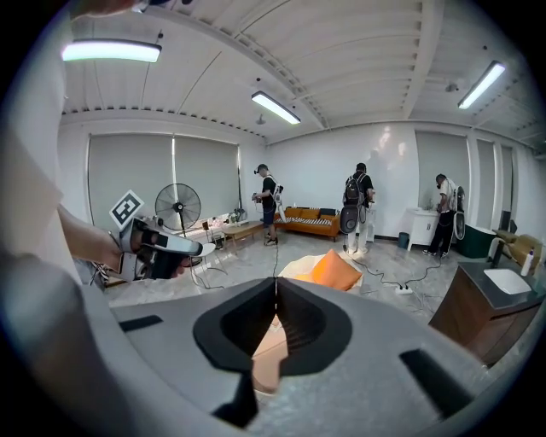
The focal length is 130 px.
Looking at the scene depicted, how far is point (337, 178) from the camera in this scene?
309.7 centimetres

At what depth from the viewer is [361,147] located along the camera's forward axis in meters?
2.56

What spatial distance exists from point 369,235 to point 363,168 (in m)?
1.53

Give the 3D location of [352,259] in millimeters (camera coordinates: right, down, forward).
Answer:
(1410, 786, 2061)

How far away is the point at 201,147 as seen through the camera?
2.78m

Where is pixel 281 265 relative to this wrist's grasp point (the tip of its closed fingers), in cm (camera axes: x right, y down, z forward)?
(13.3, 80.0, 203.2)

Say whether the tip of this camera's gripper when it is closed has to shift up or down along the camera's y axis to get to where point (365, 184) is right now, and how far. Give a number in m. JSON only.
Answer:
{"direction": "up", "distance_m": 0.568}

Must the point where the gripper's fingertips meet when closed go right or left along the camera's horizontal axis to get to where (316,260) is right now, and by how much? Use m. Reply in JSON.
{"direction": "right", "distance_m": 0.557}

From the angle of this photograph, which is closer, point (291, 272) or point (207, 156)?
point (291, 272)

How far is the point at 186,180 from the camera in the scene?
2.61 meters

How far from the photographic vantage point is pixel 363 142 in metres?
2.49

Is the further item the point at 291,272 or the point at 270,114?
the point at 270,114

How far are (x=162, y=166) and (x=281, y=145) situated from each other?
3407 millimetres

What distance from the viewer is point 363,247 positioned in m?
2.18

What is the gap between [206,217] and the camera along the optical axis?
10.258ft

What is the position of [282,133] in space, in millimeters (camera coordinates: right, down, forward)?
(255, -2571, 3648)

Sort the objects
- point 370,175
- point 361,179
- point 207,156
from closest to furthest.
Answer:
point 361,179
point 370,175
point 207,156

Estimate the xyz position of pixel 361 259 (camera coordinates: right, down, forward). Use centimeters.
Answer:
(154.4, 79.2, 198.5)

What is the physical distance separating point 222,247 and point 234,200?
1.48 m

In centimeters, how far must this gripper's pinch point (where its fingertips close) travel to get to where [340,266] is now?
137.2

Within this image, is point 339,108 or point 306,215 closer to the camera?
point 339,108

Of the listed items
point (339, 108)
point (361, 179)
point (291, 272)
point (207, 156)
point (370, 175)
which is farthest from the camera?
point (207, 156)

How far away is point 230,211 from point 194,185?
1.26 meters

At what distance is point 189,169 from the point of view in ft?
8.66

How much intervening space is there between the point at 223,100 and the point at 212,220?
9.172 ft

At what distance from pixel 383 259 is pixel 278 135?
4291 mm

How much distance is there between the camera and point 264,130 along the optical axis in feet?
11.32
